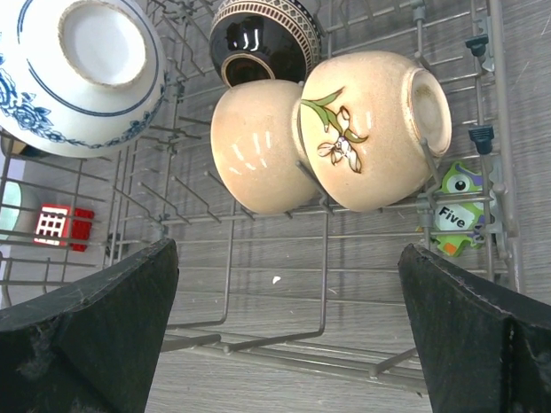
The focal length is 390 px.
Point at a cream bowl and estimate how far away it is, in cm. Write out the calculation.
Position in the image: (373, 107)
Endpoints: (355, 52), (396, 201)
Size in pixels = √((396 - 355)² + (201 - 52)²) = 155 px
Physical size ≈ 9.9 cm
Depth = focal length · physical size / size in pixels = 390 · 9.9 / 155 = 24.9 cm
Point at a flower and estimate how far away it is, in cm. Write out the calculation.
Position in the image: (337, 149)
Endpoints: (326, 142), (361, 164)
Size in pixels = √((361 - 326)² + (164 - 142)²) = 41 px
Physical size ≈ 2.5 cm
Depth = focal length · physical size / size in pixels = 390 · 2.5 / 41 = 23.8 cm
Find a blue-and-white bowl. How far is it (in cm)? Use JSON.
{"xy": [66, 78], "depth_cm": 20.3}
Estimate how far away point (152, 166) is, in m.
0.53
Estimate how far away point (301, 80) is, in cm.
36.5
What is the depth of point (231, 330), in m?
0.41
